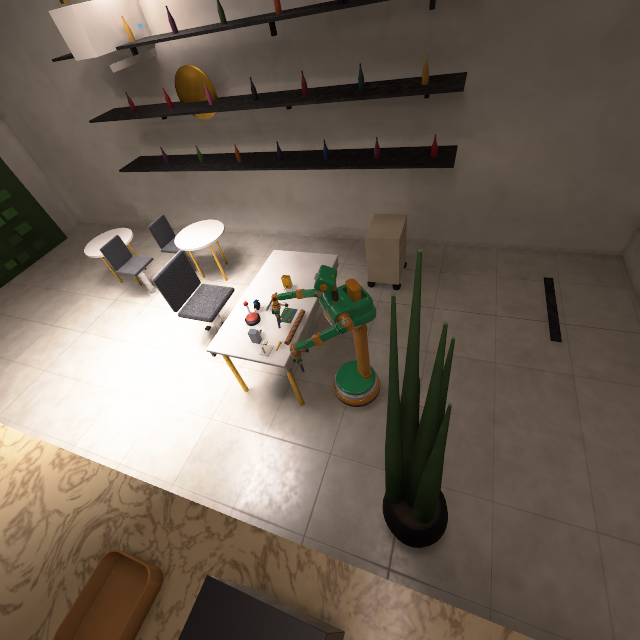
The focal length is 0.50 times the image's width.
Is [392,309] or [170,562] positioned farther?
[170,562]

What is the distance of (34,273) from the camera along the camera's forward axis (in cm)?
554.0

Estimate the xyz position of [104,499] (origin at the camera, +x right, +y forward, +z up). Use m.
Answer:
(-1.168, 1.807, -0.973)

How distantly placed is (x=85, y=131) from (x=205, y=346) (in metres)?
3.889

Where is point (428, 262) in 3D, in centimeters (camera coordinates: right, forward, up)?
(134.1, 412.0, 71.0)

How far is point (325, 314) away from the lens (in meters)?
2.364

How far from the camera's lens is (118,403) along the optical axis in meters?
3.437

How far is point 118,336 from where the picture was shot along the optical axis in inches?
162.84

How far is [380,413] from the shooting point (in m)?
2.898

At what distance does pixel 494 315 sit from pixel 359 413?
1.745 meters

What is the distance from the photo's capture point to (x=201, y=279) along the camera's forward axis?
4657 millimetres

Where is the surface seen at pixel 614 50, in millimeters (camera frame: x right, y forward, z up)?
(2278, 2579, 2084)

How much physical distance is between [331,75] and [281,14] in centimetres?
74.0

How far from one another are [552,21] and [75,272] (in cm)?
653.5

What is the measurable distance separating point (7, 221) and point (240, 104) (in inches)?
185.23

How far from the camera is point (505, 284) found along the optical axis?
12.034 feet

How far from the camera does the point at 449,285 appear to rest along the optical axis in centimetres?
379.7

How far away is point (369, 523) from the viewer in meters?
2.359

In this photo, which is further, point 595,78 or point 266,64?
point 266,64

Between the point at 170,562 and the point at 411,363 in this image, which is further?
the point at 170,562

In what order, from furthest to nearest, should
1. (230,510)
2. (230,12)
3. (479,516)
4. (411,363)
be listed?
(230,12)
(230,510)
(479,516)
(411,363)

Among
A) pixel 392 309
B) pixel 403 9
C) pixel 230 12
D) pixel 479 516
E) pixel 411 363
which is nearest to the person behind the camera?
pixel 392 309

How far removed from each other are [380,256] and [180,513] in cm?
288.8
